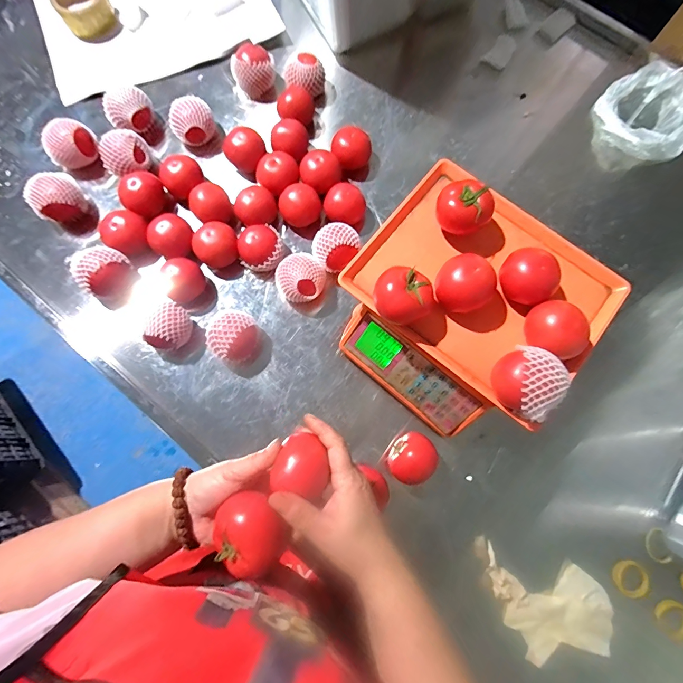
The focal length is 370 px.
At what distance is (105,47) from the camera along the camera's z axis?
28.15 inches

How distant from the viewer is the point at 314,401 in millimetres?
551

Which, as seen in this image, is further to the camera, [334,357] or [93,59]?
[93,59]

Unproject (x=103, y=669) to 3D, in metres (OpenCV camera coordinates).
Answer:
(-0.122, 0.168, 0.189)

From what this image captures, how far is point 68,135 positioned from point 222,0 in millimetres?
432

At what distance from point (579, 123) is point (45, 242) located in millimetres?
975

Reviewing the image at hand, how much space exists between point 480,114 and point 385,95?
0.186 meters

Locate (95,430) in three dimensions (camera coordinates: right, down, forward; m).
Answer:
(-0.872, 0.316, 1.304)

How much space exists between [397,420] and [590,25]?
884mm

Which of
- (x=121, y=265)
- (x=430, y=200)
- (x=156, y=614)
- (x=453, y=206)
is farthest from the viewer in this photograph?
(x=121, y=265)

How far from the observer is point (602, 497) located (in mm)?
647

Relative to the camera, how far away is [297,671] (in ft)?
0.761

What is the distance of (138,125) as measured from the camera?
2.069 ft

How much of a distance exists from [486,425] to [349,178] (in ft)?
1.524

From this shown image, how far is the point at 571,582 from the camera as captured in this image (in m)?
0.493

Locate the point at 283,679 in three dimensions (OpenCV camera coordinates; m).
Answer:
(-0.035, 0.205, 0.223)

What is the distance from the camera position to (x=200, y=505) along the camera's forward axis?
0.343 metres

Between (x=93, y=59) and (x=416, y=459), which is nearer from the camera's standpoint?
(x=416, y=459)

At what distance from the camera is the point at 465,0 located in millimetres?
710

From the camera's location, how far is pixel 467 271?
42.1 cm

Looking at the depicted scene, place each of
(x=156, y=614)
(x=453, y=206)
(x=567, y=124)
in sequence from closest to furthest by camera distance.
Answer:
(x=156, y=614) < (x=453, y=206) < (x=567, y=124)

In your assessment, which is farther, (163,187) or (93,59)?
(93,59)

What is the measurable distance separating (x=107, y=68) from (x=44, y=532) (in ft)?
2.704
